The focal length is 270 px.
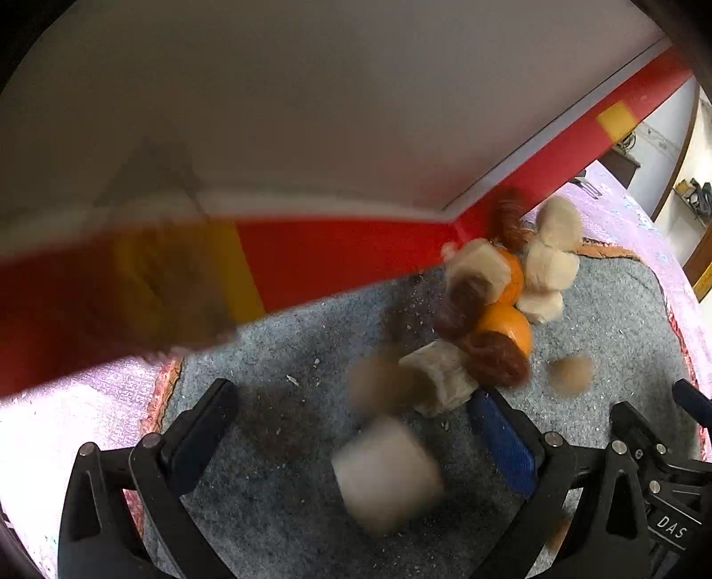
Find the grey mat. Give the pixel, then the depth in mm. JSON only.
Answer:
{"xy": [289, 445], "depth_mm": 97}

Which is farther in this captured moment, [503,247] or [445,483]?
[503,247]

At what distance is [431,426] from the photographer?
10.1 cm

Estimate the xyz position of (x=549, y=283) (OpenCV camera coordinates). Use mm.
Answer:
(92, -8, 104)

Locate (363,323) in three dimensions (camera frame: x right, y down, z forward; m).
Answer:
(0.005, 0.011, 0.130)

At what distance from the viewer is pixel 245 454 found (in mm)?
93

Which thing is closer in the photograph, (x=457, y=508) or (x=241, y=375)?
(x=457, y=508)

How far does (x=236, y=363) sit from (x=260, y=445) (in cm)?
4.0

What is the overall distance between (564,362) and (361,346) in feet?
0.37

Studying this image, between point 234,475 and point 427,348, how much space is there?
0.306 ft

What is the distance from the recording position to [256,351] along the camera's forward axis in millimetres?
122

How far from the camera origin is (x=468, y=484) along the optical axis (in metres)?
0.09

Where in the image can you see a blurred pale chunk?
[387, 472]

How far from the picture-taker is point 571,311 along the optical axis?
134mm

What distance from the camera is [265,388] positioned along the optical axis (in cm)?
11.1

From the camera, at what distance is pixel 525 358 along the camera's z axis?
93 millimetres

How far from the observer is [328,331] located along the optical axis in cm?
12.8

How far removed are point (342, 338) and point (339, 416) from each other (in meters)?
0.04
